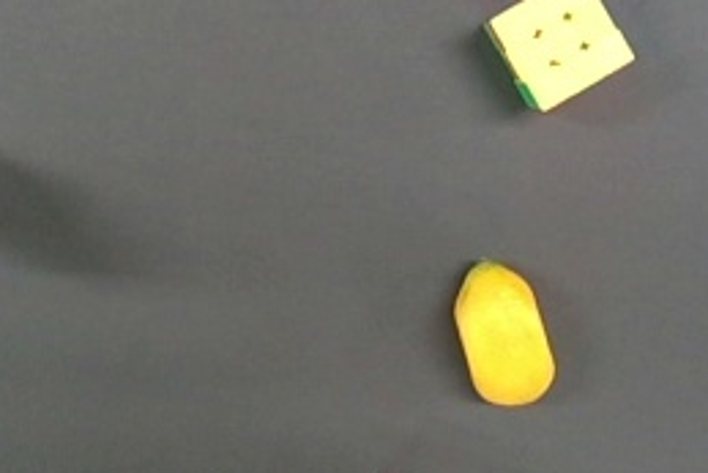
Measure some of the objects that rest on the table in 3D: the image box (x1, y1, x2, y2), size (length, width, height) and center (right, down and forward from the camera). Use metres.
yellow lemon: [454, 260, 555, 405], [0.080, 0.046, 0.047], [0.084, 0.054, 0.610] m

